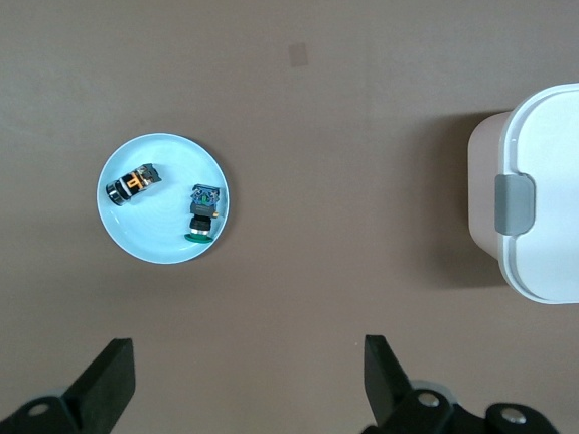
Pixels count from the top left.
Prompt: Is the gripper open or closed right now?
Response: The gripper is open.

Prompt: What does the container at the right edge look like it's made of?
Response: It looks like it's made of plastic.

Prompt: How should I move — left/right, up/down — so the gripper aims at the light blue plate @ (163, 156)? (in centimetres)
Response: 14.9 cm left / 8.5 cm up.

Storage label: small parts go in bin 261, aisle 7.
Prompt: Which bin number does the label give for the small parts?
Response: Bin 261

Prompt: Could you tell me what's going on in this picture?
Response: Two small mechanical-looking parts sit on a light blue plate on a plain surface, with a white lidded box to the right and two dark gripper fingers at the bottom.

